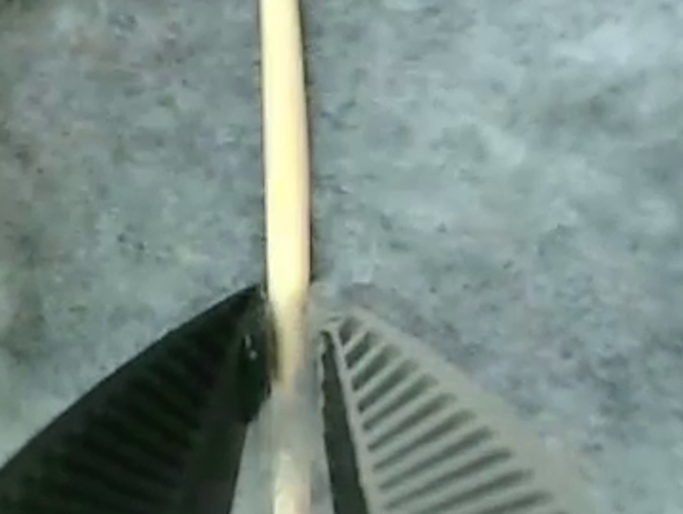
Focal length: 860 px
I need to know which is nearer the camera, the spot at (505, 19) or the spot at (67, 364). Tell me briefly.
Going with the spot at (505, 19).
Is the camera more than 20 centimetres away from the spot at (139, 206)? True or false?
False
depth from camera for the spot at (394, 474)
Tell me briefly.
It's 9.4 centimetres away.
